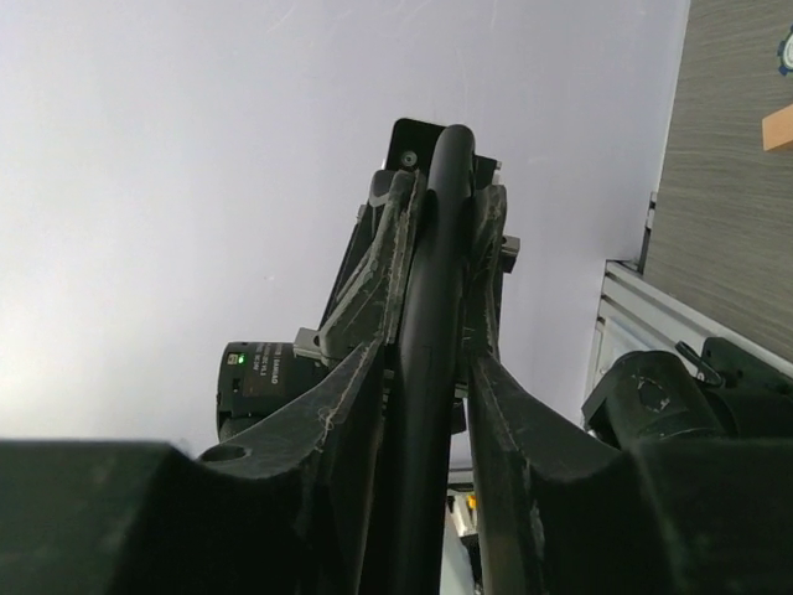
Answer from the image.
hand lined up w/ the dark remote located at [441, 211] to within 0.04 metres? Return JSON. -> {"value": true}
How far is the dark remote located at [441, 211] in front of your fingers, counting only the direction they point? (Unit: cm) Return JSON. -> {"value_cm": 3.0}
